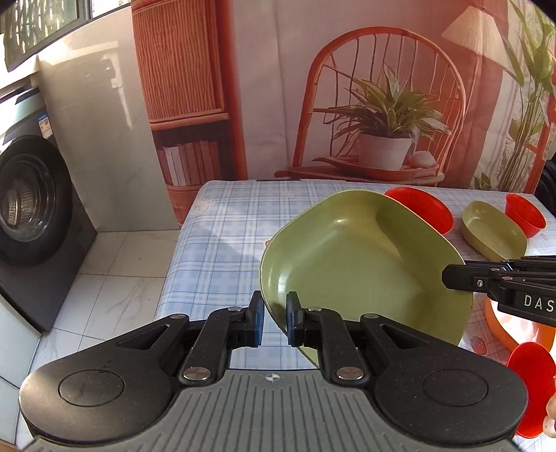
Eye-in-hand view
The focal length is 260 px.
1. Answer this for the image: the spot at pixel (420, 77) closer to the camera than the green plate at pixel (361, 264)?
No.
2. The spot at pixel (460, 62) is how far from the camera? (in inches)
I'd say 14.5 in.
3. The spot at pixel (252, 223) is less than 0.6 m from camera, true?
Yes.
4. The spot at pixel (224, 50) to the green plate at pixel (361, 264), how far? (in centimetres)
It's about 45.0 cm.
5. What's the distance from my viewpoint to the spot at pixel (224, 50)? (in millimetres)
Roughly 393 mm.
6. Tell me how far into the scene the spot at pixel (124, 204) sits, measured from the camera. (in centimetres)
Its depth is about 107.2 cm.
